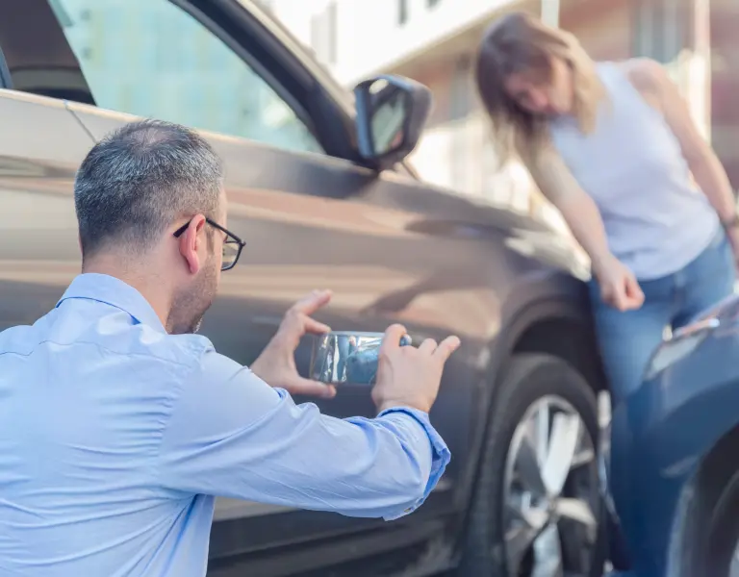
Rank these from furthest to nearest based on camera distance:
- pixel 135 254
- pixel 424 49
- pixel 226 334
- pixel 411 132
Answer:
pixel 424 49
pixel 411 132
pixel 226 334
pixel 135 254

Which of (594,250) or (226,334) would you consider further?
(594,250)

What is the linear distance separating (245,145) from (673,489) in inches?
50.0

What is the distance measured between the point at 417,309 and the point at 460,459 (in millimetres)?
430

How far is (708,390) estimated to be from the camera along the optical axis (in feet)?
7.07

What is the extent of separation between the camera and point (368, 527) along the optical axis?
95.6 inches

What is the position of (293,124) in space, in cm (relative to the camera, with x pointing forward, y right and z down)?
(274, -21, -46)

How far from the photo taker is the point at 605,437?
261 centimetres

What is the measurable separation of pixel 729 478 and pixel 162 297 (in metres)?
1.37

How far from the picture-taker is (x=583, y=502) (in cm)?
310

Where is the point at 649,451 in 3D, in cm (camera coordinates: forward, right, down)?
(227, 65, 38)

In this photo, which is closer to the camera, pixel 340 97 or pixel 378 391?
pixel 378 391

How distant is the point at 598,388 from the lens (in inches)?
131

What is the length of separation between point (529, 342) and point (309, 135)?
989mm

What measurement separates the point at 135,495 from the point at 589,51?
43.5 feet

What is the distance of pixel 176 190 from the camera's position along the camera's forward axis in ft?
4.59

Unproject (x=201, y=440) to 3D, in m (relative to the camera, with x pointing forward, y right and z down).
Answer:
(1.29, -0.22, 0.20)

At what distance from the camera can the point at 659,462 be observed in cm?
223

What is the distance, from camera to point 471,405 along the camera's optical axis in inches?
105

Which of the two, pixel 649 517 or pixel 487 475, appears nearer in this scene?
pixel 649 517

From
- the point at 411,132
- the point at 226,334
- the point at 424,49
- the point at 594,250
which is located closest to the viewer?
the point at 226,334

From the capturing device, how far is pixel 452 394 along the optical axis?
2613mm

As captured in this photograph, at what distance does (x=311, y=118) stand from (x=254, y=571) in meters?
1.25
